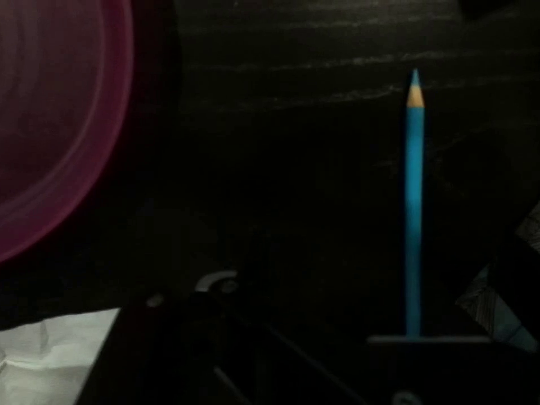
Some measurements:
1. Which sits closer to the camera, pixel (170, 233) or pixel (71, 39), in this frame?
pixel (71, 39)
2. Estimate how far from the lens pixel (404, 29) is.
16.2 centimeters
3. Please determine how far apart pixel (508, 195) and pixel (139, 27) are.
17.3 centimeters
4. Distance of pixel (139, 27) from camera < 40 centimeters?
yes
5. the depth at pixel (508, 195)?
18.6 centimeters
